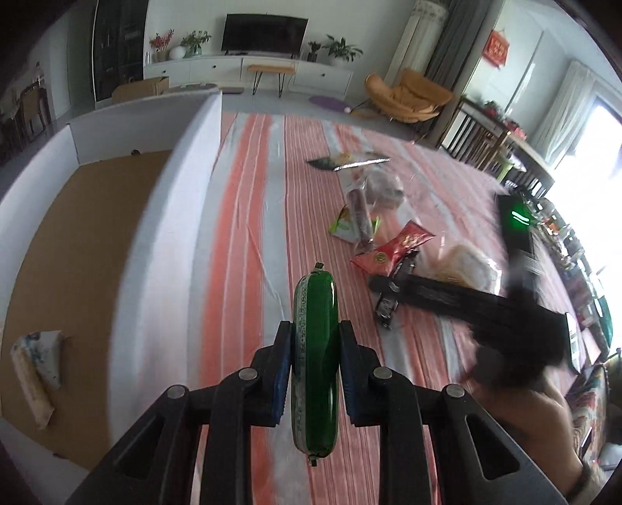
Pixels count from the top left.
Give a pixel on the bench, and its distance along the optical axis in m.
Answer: (271, 69), 1.730 m
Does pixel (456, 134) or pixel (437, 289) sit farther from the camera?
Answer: pixel (456, 134)
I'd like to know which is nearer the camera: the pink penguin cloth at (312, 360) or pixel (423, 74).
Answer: not visible
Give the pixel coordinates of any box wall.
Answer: (183, 218)
